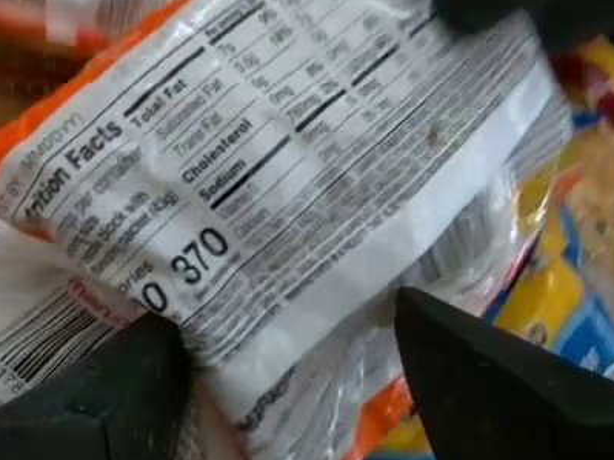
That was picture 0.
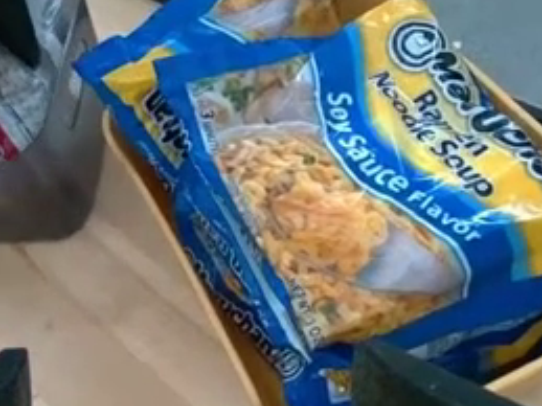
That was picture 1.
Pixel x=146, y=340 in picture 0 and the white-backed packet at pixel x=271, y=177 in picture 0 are 3.8 cm apart.
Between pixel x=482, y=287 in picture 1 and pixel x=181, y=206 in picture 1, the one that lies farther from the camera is pixel x=181, y=206 in picture 1.
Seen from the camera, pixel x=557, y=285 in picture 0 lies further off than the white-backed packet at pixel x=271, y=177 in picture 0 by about 8.4 cm.
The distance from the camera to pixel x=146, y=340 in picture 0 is 7.8 cm.
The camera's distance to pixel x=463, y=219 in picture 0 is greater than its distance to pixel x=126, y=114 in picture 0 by 2.2 cm.
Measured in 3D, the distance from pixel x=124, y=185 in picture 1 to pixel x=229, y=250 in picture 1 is 13.0 cm.
